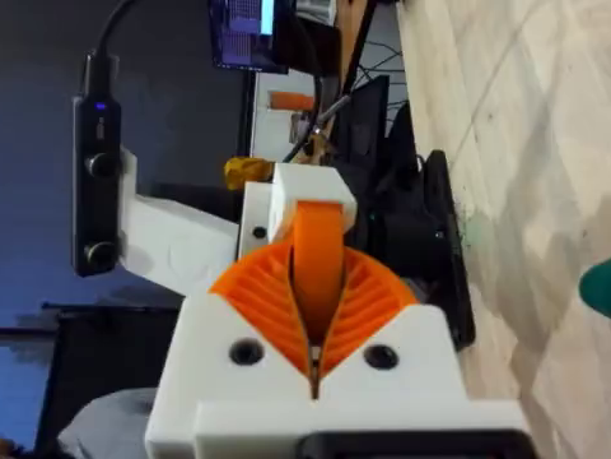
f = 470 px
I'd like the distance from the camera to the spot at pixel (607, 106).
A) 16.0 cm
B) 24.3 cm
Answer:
B) 24.3 cm
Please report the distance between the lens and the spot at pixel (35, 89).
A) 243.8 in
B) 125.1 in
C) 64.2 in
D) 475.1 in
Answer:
C) 64.2 in
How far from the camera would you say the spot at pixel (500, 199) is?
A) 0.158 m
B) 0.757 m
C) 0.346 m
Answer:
C) 0.346 m
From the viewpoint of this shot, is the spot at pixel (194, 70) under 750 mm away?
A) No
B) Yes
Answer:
A) No
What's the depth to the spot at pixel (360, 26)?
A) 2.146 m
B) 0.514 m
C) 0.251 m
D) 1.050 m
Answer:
D) 1.050 m
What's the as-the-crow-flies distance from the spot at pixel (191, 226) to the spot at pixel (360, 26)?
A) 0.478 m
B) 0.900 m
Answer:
B) 0.900 m
